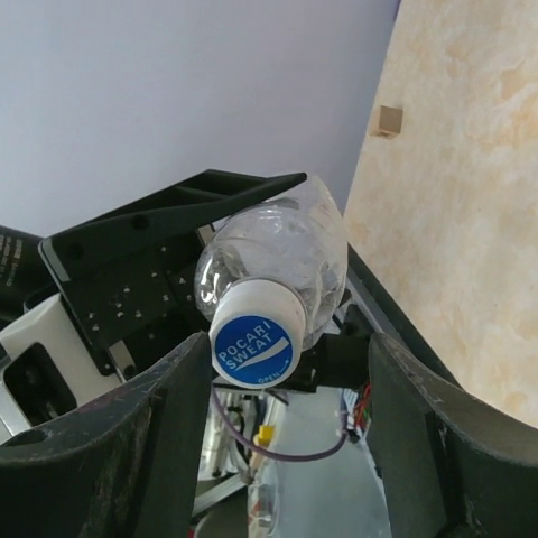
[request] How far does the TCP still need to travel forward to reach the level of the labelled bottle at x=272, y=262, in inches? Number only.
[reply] 1.6
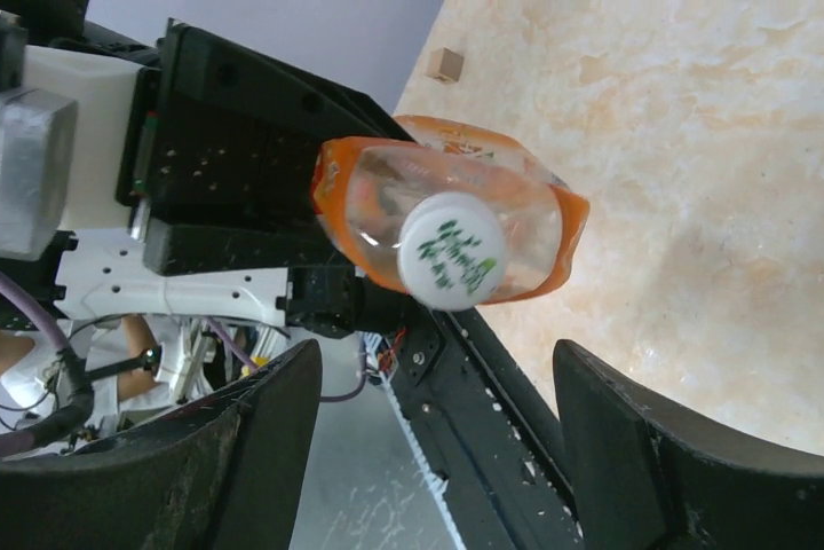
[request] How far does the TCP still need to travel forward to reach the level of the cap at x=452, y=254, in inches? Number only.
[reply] 0.3
